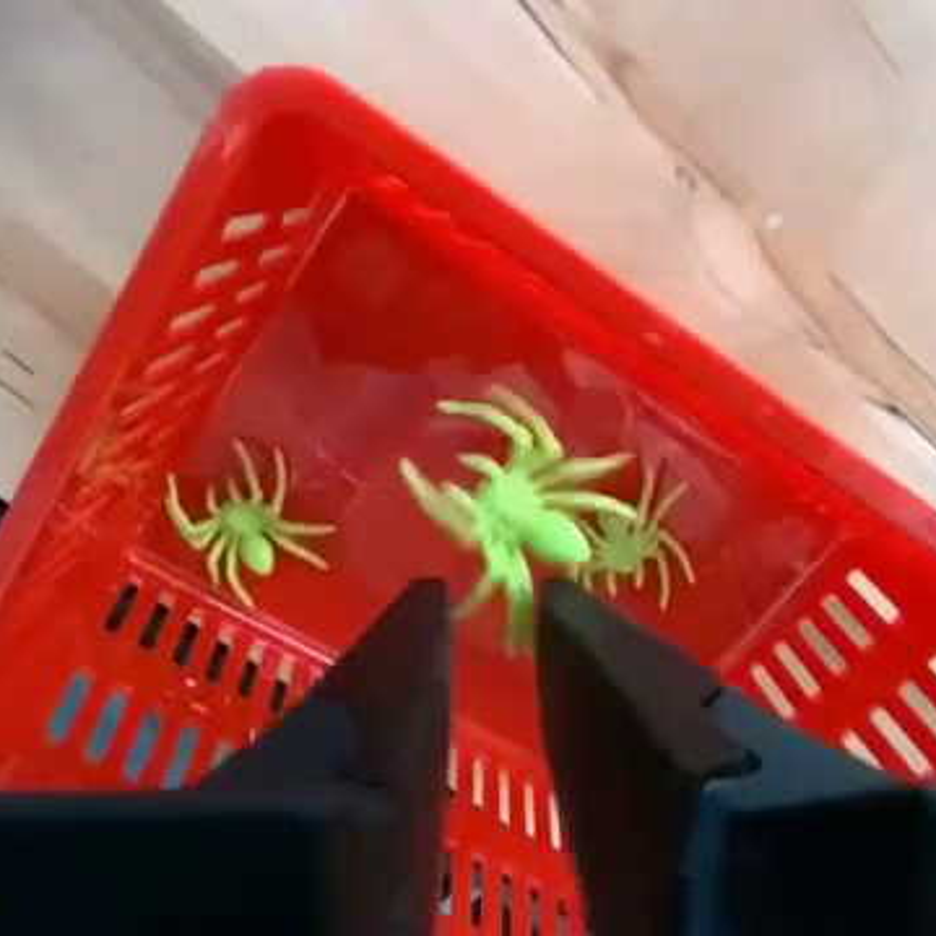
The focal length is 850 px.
The red basket @ (877, 586) lies roughly four inches from the fingertips.
